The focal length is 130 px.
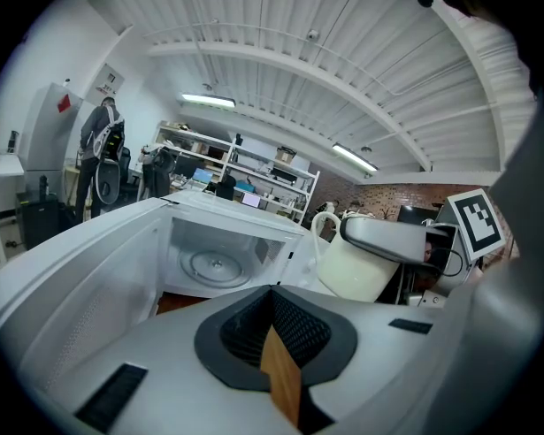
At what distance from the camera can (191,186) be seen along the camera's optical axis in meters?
1.872

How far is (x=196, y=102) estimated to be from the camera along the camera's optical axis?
97.11 inches

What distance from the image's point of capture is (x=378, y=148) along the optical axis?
2232 mm

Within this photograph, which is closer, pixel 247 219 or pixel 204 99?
pixel 247 219

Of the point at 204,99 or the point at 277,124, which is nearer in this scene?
the point at 204,99

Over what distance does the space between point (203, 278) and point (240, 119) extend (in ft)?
12.066

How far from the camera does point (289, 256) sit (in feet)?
1.187

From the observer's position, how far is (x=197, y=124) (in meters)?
3.098

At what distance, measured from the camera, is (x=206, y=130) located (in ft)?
11.241

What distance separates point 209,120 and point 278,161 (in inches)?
85.36

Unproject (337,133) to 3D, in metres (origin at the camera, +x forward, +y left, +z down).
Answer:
(2.463, -1.426, -1.829)

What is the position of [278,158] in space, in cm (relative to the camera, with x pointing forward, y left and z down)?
(276.3, -13.3, -128.3)

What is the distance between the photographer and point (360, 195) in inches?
137.79

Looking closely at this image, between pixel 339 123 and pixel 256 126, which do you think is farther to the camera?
pixel 256 126

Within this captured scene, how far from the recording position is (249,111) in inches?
98.78

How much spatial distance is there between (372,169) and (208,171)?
332.1 centimetres

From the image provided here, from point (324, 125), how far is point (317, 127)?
220 millimetres

